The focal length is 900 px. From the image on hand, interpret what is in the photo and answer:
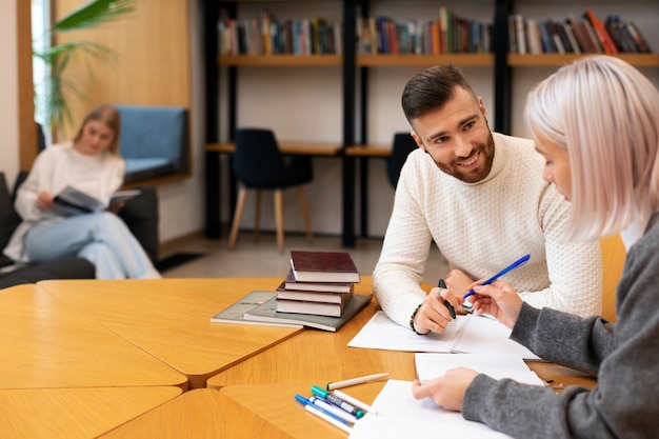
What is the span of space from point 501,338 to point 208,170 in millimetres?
5285

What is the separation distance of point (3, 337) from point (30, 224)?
2.59m

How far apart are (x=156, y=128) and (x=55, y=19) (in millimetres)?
988

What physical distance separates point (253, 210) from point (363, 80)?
1.36 meters

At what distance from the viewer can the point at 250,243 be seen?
21.7ft

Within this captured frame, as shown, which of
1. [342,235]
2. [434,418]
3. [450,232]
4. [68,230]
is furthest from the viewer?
[342,235]

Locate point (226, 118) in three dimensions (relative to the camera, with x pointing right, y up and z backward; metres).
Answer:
(-0.81, 0.80, -7.11)

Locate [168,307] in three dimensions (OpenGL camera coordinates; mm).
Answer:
(-355, -196, -1984)

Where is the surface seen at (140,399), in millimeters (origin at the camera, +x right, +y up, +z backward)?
(-298, -284, -1415)

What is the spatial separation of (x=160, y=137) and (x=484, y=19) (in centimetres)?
246

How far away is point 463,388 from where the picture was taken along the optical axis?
1293 millimetres

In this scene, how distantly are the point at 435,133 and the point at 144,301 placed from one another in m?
0.76

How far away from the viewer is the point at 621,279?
3.58 ft

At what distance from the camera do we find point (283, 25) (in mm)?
6613

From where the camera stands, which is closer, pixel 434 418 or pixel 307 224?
pixel 434 418

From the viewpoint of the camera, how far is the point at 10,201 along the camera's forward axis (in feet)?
13.9

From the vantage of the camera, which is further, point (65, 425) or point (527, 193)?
point (527, 193)

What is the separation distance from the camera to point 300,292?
187 centimetres

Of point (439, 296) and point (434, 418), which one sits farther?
point (439, 296)

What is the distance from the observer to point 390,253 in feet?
6.92

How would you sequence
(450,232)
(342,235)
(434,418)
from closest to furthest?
1. (434,418)
2. (450,232)
3. (342,235)

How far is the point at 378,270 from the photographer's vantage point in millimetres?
2068

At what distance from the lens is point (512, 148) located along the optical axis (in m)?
2.04
